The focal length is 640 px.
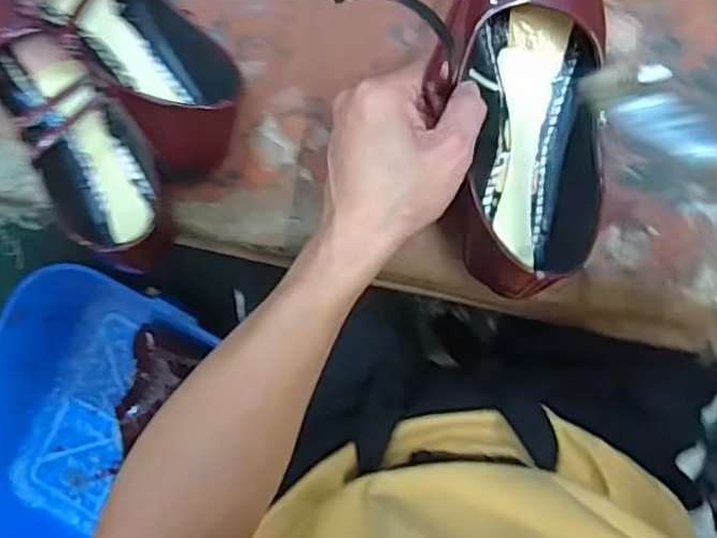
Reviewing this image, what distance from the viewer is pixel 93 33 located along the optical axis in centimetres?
38.7

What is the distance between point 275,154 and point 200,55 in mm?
85

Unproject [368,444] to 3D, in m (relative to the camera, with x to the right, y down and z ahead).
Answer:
(0.004, 0.130, 0.504)

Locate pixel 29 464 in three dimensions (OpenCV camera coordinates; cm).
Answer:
(-64.5, 37.9, 122.8)

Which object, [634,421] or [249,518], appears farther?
[634,421]

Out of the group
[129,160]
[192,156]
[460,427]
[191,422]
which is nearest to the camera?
[191,422]

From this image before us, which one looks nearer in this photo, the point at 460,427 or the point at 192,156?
the point at 192,156

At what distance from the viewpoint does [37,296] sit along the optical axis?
1.120 metres

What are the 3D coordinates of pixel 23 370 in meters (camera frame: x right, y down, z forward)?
(-0.631, 0.191, 1.160)

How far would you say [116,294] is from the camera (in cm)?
122.2

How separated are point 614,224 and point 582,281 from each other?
0.042m

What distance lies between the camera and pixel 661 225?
433mm

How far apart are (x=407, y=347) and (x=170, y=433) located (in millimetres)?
323

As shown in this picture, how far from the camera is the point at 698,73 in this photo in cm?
42.6

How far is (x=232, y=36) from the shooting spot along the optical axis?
0.419 meters

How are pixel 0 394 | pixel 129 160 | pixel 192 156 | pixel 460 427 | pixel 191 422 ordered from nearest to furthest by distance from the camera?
pixel 191 422, pixel 192 156, pixel 129 160, pixel 460 427, pixel 0 394

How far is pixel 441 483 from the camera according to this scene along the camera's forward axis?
0.429 meters

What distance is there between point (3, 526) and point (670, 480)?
3.899 feet

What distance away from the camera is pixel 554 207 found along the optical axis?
0.422 metres

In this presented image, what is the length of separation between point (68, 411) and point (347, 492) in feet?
3.208

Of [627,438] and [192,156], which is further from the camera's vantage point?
[627,438]

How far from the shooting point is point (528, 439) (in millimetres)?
495

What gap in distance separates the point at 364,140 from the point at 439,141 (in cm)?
4.0
